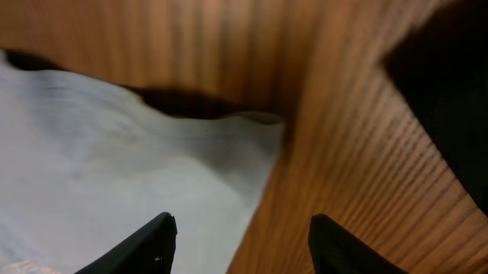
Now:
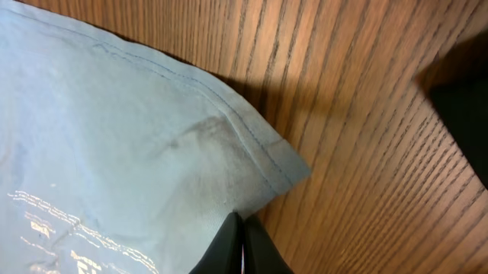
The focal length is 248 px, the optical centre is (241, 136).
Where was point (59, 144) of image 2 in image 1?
out of view
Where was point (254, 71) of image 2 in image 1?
[152, 69]
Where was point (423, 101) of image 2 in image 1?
[393, 94]
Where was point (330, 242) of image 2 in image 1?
[294, 256]
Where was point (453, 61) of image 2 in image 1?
[434, 33]
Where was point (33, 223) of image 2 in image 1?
out of view
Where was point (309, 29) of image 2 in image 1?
out of view
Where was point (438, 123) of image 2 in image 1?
[414, 122]
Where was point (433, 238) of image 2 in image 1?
[408, 245]
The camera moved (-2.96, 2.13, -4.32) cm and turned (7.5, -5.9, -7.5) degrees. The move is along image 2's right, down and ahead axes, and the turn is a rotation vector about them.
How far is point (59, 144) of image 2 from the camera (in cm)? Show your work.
In image 1: out of view, so can't triangulate
Depth by eye ≈ 25.3 cm
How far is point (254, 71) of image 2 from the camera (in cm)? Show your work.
In image 1: (152, 69)
Lens distortion: small
Corrected for the turn = (152, 69) rotated by (-7.5, 5.9, 7.5) degrees = (189, 95)
Shift in x = 189 − 254 = -65 px
Pixels from centre = 189 − 241 = -52 px
Depth = (focal length × move right − pixels from centre × move ahead) ÷ shift = (248 × (-2.96) − (-52) × (-4.32)) ÷ (-65) = (-734.08 − 224.64) ÷ (-65) = -958.72 ÷ (-65) = 14.7 cm
